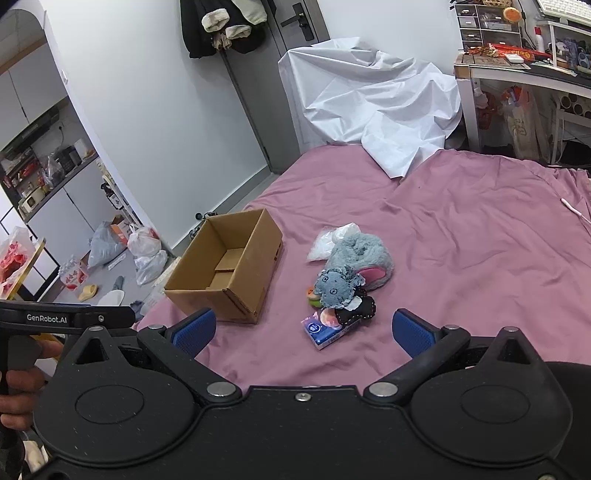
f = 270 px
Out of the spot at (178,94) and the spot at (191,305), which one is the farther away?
The spot at (178,94)
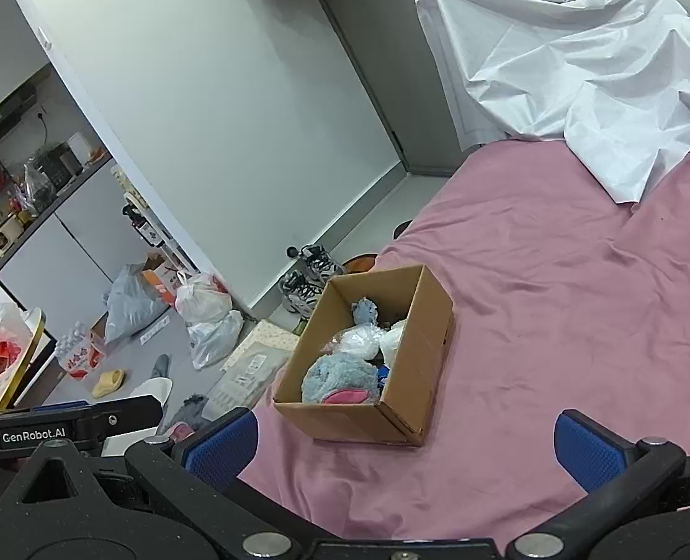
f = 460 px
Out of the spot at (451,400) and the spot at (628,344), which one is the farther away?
The spot at (451,400)
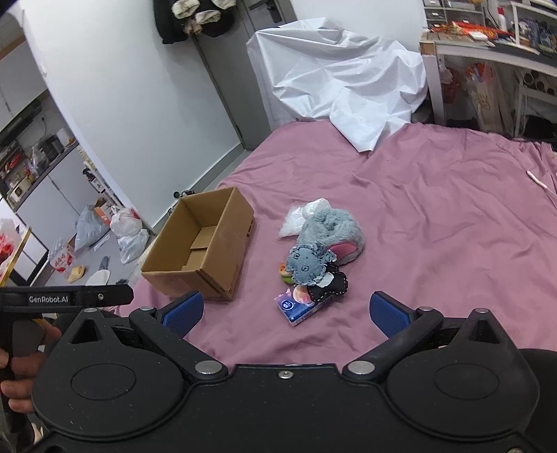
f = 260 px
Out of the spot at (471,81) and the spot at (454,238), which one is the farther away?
The spot at (471,81)
